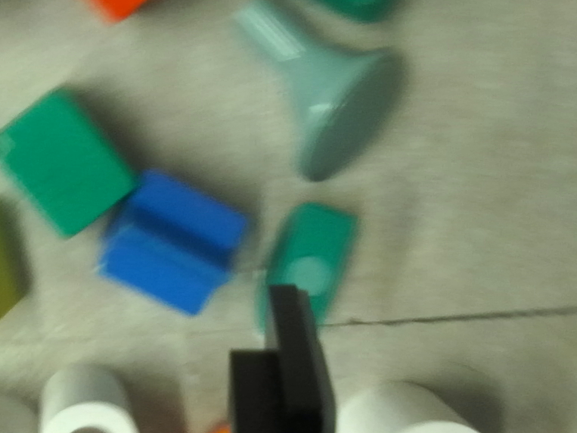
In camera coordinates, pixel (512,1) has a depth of 33.2cm.
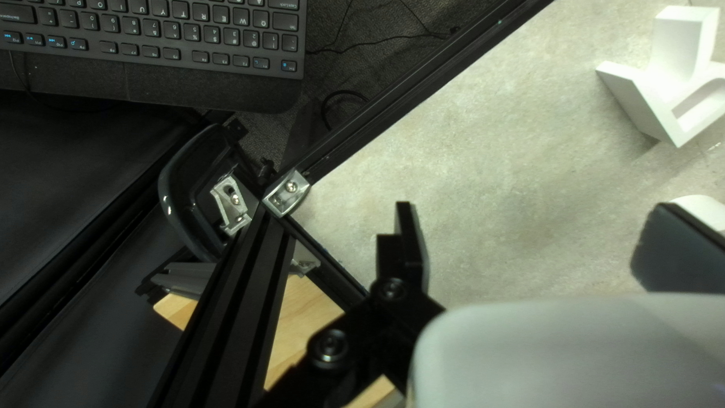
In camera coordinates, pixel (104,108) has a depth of 90.4cm.
